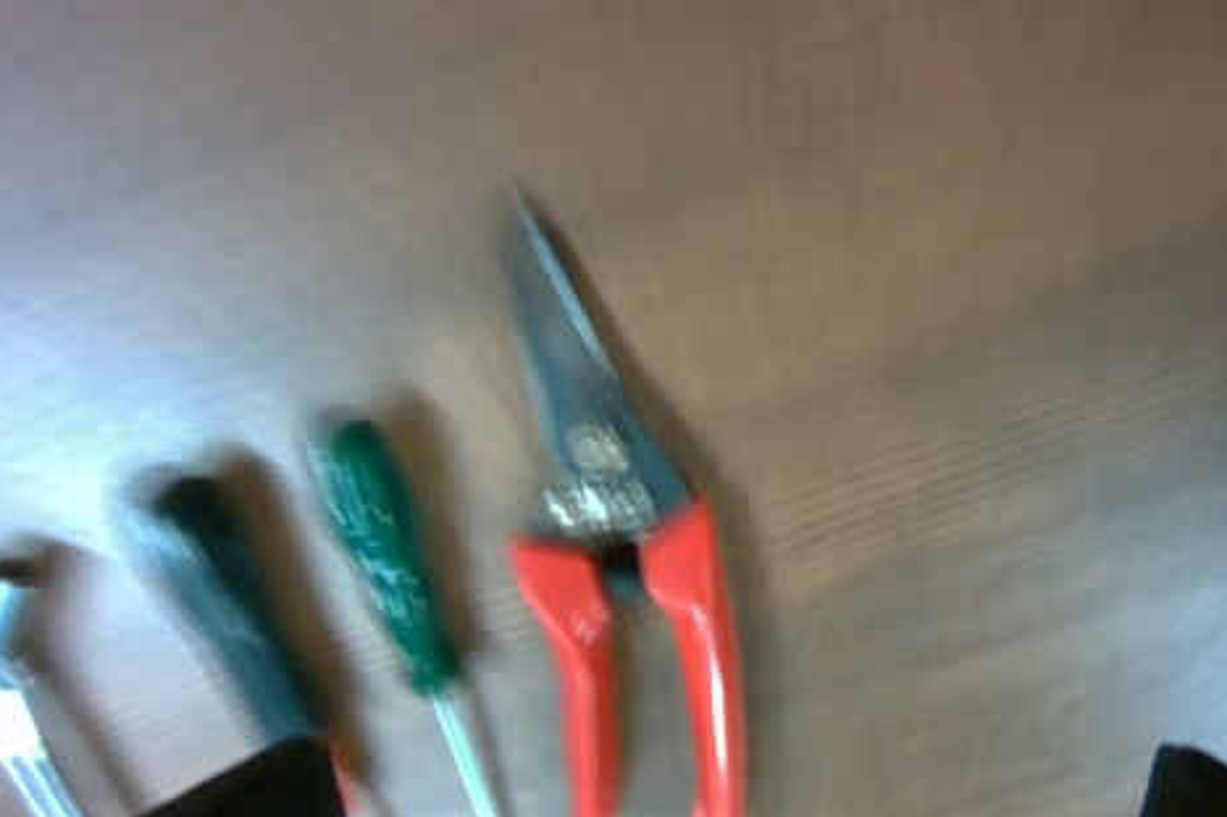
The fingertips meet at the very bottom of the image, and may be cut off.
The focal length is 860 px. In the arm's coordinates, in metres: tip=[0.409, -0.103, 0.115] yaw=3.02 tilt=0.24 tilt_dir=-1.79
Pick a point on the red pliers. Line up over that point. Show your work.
Red pliers: at (624, 542)
Where the gripper would land: (732, 516)
Error right in the picture ≈ -0.026 m
Error up in the picture ≈ -0.003 m
Picture right, in the arm's axes = (cos(yaw), sin(yaw)) = (cos(3.02), sin(3.02)) = (-0.993, 0.121)
Picture up, in the arm's axes = (-sin(yaw), cos(yaw)) = (-0.121, -0.993)
Move = error right · picture right + error up · picture up = -0.026 · (-0.993, 0.121) + (-0.003) · (-0.121, -0.993) = (0.026, 0.000) m
Target = tip + move = (0.409, -0.103) + (0.026, 0.000) = (0.435, -0.103) m
Distance to move = √(0.026² + 0.000²) = 0.026 m
Lined up before the move (within 0.02 m)? 0.026 ≥ 0.02, so no
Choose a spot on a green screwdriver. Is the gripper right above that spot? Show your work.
Green screwdriver: at (361, 482)
Where the gripper would land: (732, 516)
Error right in the picture ≈ -0.086 m
Error up in the picture ≈ 0.013 m
Picture right, in the arm's axes = (cos(yaw), sin(yaw)) = (cos(3.02), sin(3.02)) = (-0.993, 0.121)
Picture up, in the arm's axes = (-sin(yaw), cos(yaw)) = (-0.121, -0.993)
Move = error right · picture right + error up · picture up = -0.086 · (-0.993, 0.121) + 0.013 · (-0.121, -0.993) = (0.084, -0.023) m
Target = tip + move = (0.409, -0.103) + (0.084, -0.023) = (0.493, -0.126) m
Distance to move = √(0.084² + (-0.023)²) = 0.087 m
Lined up (within 0.02 m)? 0.087 ≥ 0.02, so no
